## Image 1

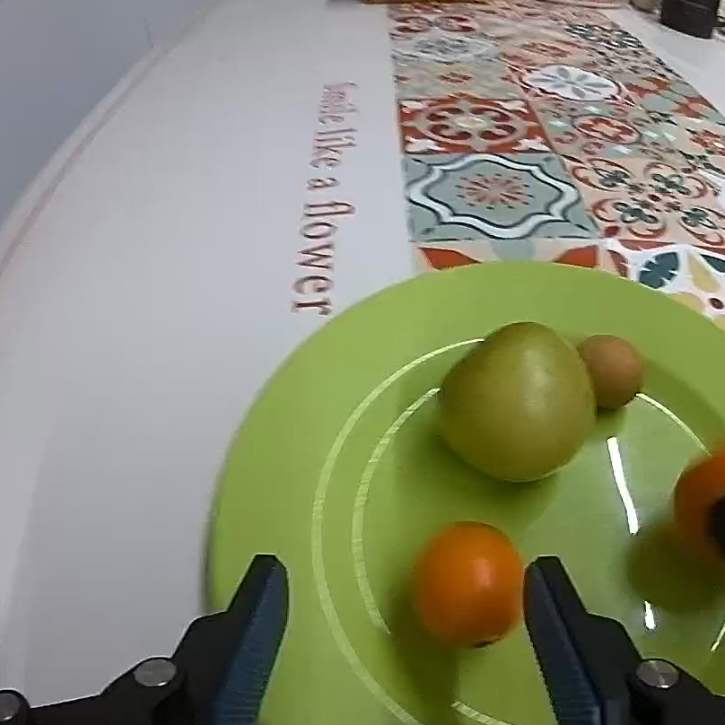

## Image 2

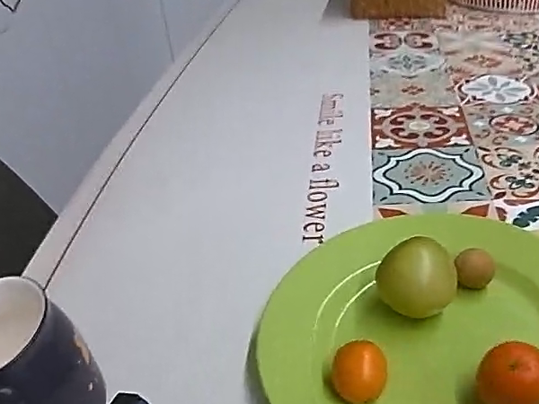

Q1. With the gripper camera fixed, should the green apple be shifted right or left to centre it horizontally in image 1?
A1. left

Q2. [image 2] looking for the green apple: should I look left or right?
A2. right

